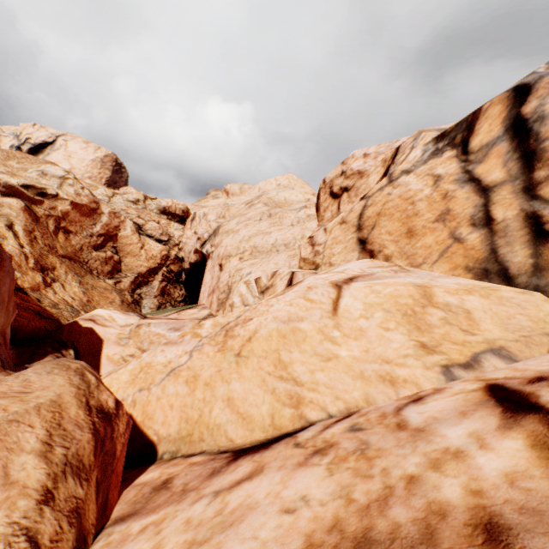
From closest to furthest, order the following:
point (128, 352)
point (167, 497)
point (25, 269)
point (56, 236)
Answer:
point (167, 497), point (128, 352), point (25, 269), point (56, 236)

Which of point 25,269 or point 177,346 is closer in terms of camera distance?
point 177,346

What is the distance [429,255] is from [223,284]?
9.67m

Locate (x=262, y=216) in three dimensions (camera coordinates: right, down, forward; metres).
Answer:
(-0.86, -4.02, 19.08)

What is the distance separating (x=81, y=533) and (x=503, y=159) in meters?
11.5

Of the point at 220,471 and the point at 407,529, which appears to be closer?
the point at 407,529

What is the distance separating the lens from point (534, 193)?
6.78 m

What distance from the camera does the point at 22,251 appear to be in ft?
45.2

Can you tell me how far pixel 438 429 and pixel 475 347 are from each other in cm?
348

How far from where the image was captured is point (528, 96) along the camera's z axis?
293 inches

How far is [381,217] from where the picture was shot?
1045 centimetres

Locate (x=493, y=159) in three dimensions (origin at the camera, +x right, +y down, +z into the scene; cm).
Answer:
(634, -331, 794)

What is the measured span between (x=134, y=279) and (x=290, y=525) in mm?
22550

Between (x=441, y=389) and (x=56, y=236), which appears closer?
(x=441, y=389)

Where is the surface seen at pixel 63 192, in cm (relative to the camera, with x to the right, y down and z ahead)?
(-1348, -522, 1750)

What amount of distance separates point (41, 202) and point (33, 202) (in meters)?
0.44

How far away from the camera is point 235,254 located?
15617 millimetres

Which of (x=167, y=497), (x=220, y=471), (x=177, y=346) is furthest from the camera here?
(x=177, y=346)

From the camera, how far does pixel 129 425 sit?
4656 millimetres

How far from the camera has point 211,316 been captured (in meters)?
14.1

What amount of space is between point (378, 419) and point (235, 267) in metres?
11.6

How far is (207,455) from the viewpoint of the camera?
501cm

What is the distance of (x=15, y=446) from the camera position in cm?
306
